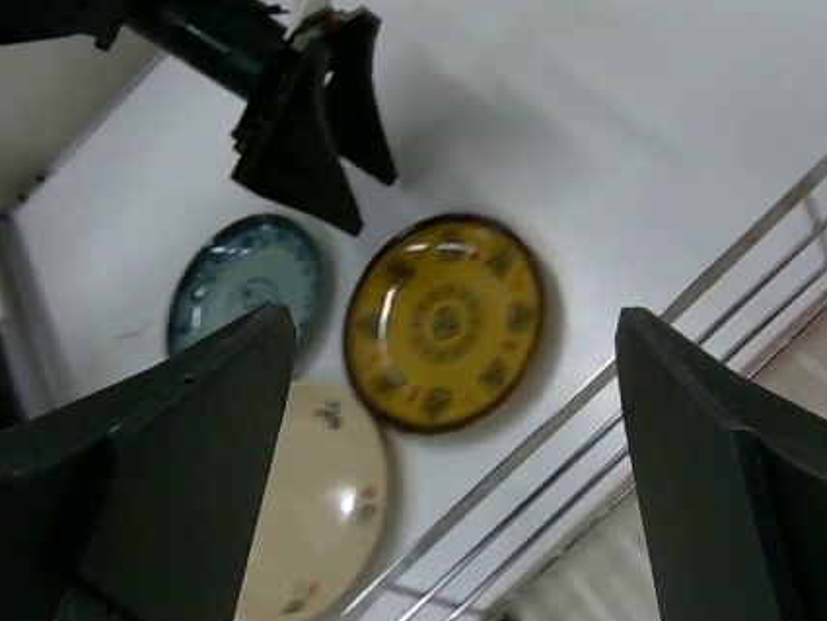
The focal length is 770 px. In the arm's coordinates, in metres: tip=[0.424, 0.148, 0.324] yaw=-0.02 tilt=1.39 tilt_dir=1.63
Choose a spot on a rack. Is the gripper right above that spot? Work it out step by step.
Rack: pixel (524, 594)
Where the gripper would land: (707, 521)
Error right in the picture ≈ -0.095 m
Error up in the picture ≈ -0.034 m
Picture right, in the arm's axes = (cos(yaw), sin(yaw)) = (cos(-0.02), sin(-0.02)) = (1.000, -0.020)
Picture up, in the arm's axes = (-sin(yaw), cos(yaw)) = (0.020, 1.000)
Move = error right × picture right + error up × picture up = -0.095 × (1.000, -0.020) + (-0.034) × (0.020, 1.000) = (-0.096, -0.032) m
Target = tip + move = (0.424, 0.148) + (-0.096, -0.032) = (0.328, 0.116) m
Distance to move = √((-0.096)² + (-0.032)²) = 0.101 m
Lined up (within 0.02 m)? 0.101 ≥ 0.02, so no
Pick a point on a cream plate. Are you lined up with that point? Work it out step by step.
Cream plate: pixel (323, 507)
Where the gripper would land: (707, 521)
Error right in the picture ≈ -0.243 m
Error up in the picture ≈ 0.020 m
Picture right, in the arm's axes = (cos(yaw), sin(yaw)) = (cos(-0.02), sin(-0.02)) = (1.000, -0.020)
Picture up, in the arm's axes = (-sin(yaw), cos(yaw)) = (0.020, 1.000)
Move = error right × picture right + error up × picture up = -0.243 × (1.000, -0.020) + 0.020 × (0.020, 1.000) = (-0.243, 0.025) m
Target = tip + move = (0.424, 0.148) + (-0.243, 0.025) = (0.181, 0.173) m
Distance to move = √((-0.243)² + 0.025²) = 0.244 m
Lined up (within 0.02 m)? 0.244 ≥ 0.02, so no
